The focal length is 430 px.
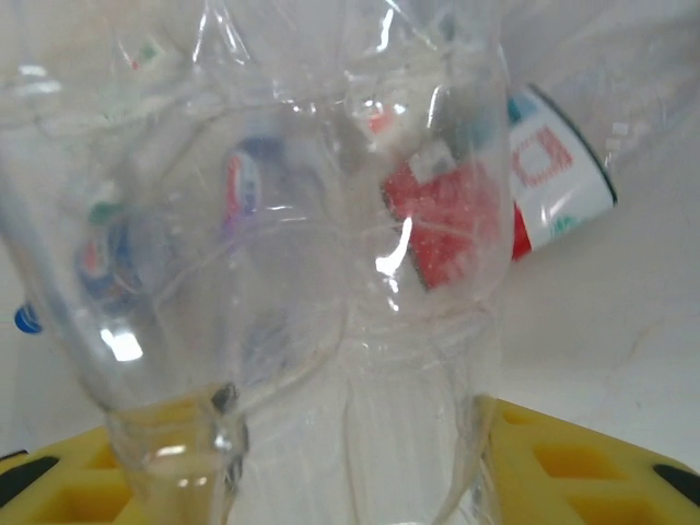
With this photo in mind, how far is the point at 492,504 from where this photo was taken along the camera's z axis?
76mm

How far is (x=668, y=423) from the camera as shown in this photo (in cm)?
18.8

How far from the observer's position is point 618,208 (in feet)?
0.703

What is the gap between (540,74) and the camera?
24.7 cm

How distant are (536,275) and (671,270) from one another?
0.058m

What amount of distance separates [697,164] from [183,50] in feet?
1.553

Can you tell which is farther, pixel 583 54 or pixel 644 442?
pixel 583 54

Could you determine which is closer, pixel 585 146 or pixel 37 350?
pixel 585 146

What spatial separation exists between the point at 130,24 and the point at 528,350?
1.783ft

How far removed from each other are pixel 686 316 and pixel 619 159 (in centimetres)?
8.3

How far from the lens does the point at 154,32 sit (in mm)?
483

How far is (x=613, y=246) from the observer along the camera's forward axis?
0.695 ft

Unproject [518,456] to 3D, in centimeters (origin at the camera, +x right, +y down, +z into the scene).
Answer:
(2.7, 3.0, 6.6)

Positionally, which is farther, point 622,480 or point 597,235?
point 597,235

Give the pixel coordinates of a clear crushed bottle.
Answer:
(329, 275)

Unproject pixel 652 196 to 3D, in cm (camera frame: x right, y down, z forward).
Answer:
(14.9, -3.2, 20.9)

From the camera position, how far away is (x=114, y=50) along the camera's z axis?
1.626 ft

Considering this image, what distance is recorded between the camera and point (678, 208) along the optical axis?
203 mm
